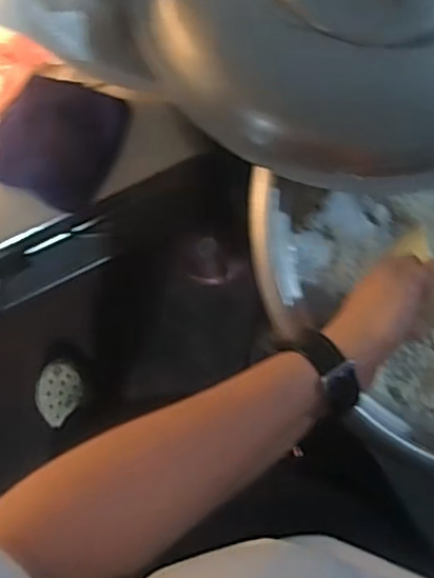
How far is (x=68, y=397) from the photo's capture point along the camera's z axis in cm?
137.4

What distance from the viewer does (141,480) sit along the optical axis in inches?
14.10

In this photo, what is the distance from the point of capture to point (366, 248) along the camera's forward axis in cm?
64.8

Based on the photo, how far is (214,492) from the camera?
38.6 cm

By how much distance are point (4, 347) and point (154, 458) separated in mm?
1355

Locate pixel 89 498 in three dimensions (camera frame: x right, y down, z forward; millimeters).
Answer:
(-63, 102, 346)

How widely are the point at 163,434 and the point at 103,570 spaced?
68 millimetres

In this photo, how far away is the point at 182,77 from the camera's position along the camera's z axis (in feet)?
1.620

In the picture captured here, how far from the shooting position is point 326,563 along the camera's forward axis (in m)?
0.310

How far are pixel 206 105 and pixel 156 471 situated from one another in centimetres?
28.5

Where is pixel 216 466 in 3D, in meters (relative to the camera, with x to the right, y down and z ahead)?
(0.002, 0.099, 0.384)

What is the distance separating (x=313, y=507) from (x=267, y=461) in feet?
0.487

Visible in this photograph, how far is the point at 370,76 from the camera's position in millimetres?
496

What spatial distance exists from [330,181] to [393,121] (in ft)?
0.284

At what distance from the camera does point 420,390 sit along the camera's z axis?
62.8 centimetres

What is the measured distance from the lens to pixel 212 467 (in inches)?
15.05

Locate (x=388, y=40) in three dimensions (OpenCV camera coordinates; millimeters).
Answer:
(144, -208, 480)

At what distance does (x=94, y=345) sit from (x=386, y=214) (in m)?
0.898
